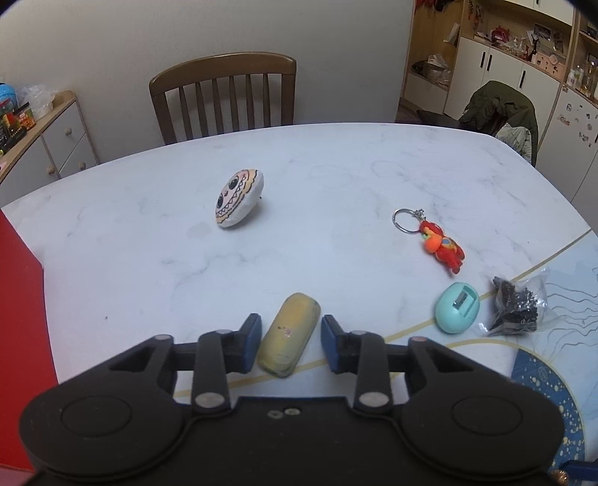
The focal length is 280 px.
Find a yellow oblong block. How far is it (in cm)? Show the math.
Position in the image: (290, 335)
Edge pixels: (269, 373), (307, 295)
Apparent size = √((307 - 269)² + (373 - 295)²) = 87 px
Real size ≈ 5.2 cm
Distance from the camera = focal length · real size / apparent size = 280 · 5.2 / 87 = 16.7 cm
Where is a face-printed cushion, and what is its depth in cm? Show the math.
Position in the image: (239, 198)
Edge pixels: (217, 225), (258, 170)
Apparent size = √((258 - 217)² + (225 - 170)²) = 69 px
Real size ≈ 5.6 cm
Distance from the camera = focal length · real size / apparent size = 280 · 5.6 / 69 = 22.7 cm
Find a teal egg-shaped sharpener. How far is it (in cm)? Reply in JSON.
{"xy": [457, 307], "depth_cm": 16.2}
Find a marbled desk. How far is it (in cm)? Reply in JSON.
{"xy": [150, 262], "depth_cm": 20.7}
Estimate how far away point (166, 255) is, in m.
0.21
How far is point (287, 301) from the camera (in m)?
0.17
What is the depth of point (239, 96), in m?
0.81
